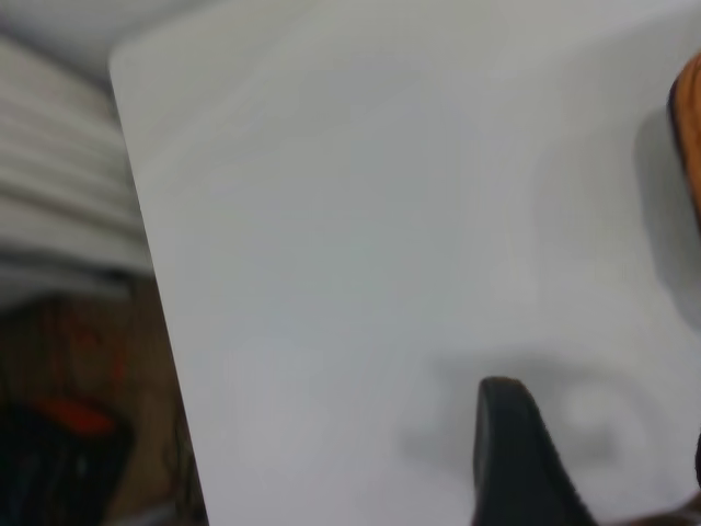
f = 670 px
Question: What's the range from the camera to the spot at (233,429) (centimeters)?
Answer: 64.2 centimeters.

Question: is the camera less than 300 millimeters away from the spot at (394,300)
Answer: No

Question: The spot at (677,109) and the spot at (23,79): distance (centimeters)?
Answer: 58.7 centimeters

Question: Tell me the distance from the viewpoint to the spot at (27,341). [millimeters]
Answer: Roughly 2136 millimeters from the viewpoint.

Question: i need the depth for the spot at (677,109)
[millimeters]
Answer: 465 millimeters or so.

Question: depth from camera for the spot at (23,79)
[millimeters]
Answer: Looks like 664 millimeters.

